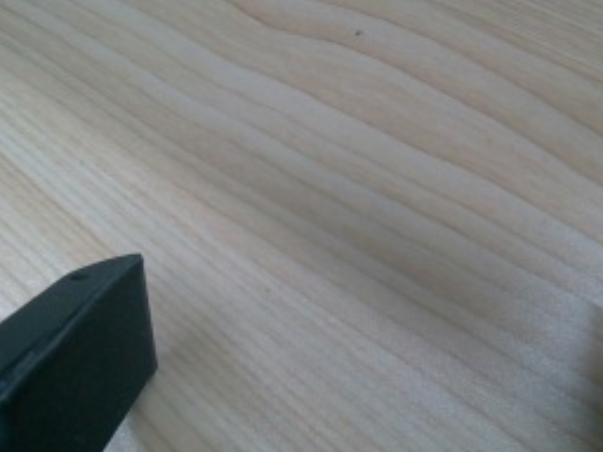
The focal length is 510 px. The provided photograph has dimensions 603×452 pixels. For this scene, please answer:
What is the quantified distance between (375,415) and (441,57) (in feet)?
0.255

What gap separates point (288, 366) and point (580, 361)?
4.8 centimetres

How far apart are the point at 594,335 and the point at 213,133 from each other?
3.21 inches

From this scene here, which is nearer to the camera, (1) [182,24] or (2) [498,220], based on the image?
(2) [498,220]

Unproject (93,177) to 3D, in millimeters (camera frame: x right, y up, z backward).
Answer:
(-41, 9, -105)

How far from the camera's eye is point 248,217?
9.8 centimetres

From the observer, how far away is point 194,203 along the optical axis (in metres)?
0.100

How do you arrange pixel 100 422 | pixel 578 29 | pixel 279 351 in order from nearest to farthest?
1. pixel 100 422
2. pixel 279 351
3. pixel 578 29

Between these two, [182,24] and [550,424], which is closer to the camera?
[550,424]

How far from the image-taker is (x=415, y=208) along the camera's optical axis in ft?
0.312

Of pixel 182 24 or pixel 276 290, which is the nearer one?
pixel 276 290

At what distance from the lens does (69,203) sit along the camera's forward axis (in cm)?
10.3

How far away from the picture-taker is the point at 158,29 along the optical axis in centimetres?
12.5

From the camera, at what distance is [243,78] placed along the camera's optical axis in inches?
4.51

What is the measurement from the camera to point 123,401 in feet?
0.230

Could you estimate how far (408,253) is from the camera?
9.1 centimetres

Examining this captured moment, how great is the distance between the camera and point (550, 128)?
0.100 metres

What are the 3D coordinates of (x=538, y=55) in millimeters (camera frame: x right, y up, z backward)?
(53, 38, -110)

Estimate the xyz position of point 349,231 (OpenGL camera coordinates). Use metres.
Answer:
(0.009, -0.001, -0.094)

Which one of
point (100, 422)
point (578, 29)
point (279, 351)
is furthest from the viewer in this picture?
point (578, 29)

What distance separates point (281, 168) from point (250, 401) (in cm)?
4.5

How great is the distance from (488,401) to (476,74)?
0.069 metres

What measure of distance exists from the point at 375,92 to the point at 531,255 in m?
0.047
